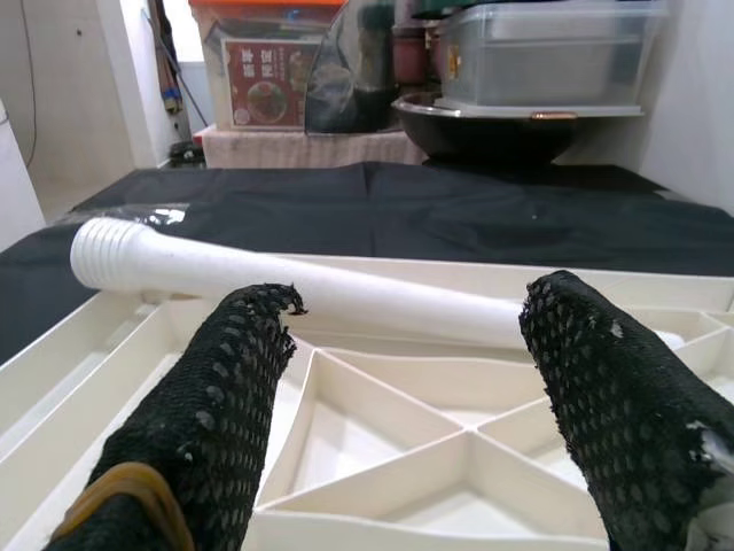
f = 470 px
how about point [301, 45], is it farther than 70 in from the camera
No
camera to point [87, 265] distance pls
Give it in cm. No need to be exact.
31 cm
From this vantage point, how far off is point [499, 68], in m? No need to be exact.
0.69 m
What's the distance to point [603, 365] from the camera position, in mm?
73 mm
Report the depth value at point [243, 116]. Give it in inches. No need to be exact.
41 in
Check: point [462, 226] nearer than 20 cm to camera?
No
